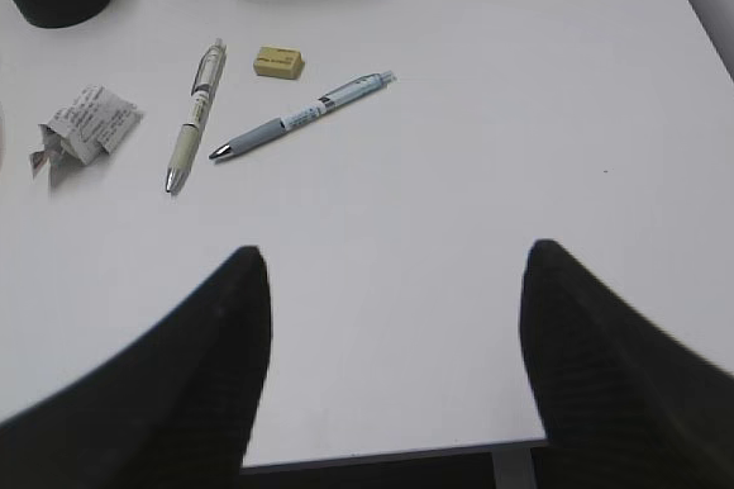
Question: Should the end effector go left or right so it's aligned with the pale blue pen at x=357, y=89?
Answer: From what I can see, left.

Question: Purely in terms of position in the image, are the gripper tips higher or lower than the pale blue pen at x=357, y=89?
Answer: The gripper tips are lower in the image.

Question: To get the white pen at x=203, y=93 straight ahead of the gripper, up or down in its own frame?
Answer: It's down in the gripper's frame.

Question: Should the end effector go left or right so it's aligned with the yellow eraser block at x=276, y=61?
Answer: From what I can see, left.

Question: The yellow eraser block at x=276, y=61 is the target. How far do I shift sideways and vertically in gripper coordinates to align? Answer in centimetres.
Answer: You'd move 8.4 cm left and 5.1 cm down.

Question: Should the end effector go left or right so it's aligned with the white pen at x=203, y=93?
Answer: From what I can see, left.

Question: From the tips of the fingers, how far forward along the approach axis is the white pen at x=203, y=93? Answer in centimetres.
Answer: It's 33.6 cm.

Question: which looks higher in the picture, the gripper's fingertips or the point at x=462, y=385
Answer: The gripper's fingertips are higher in the picture.

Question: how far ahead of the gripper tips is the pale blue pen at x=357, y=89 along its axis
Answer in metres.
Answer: Around 0.331 m forward.

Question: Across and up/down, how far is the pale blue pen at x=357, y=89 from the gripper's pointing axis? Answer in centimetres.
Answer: You'd move 2.3 cm left and 6.5 cm down.

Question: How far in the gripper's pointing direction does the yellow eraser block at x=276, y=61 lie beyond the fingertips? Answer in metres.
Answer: I'd say 0.356 m.

